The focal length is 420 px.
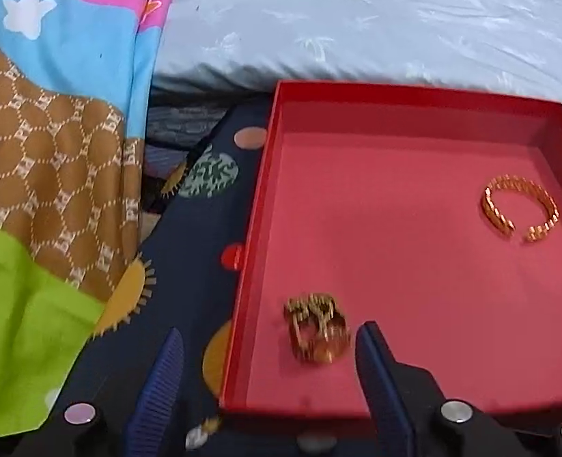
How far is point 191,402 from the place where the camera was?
0.639 feet

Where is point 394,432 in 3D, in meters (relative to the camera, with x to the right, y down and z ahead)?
(0.025, 0.044, 0.081)

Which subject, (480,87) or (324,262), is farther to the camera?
(480,87)

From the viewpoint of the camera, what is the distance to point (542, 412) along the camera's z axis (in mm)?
143

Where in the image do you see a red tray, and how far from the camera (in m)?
[403, 100], 0.300 m

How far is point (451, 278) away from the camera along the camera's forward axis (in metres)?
0.236

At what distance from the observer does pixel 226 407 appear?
0.146 m

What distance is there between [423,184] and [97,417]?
0.266 meters

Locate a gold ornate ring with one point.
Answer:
[315, 335]

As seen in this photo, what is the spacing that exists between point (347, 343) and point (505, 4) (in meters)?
0.534

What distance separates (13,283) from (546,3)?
0.771 meters

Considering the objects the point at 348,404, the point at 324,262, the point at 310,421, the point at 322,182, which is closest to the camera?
the point at 310,421

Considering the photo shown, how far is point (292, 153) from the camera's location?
31.5cm

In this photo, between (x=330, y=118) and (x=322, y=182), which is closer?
(x=322, y=182)

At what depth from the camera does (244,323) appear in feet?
0.618

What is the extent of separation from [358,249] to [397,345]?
67 mm

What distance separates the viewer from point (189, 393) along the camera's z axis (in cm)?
19.8

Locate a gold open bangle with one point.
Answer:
[518, 208]

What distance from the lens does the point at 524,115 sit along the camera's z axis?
29.4cm

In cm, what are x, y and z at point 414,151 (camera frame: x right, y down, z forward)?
(10.4, -6.0, 31.2)
